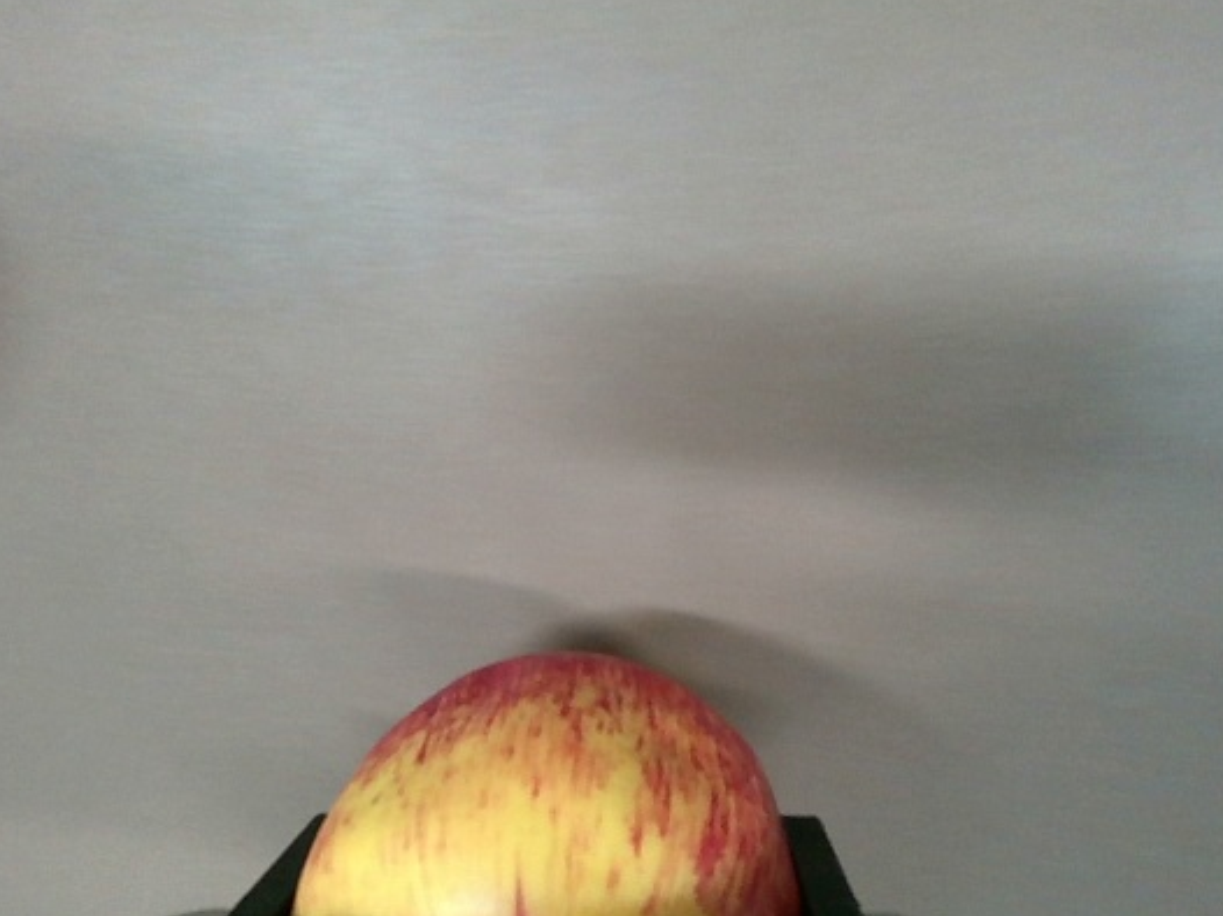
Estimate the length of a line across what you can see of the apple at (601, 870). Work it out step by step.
True size ~ 6.5 cm
Opposite edges: (305, 870), (791, 870)
Size in the image = 791 - 305 = 486 px
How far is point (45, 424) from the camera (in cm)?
17.7
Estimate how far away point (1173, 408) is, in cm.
15.0
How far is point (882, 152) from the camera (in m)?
0.145
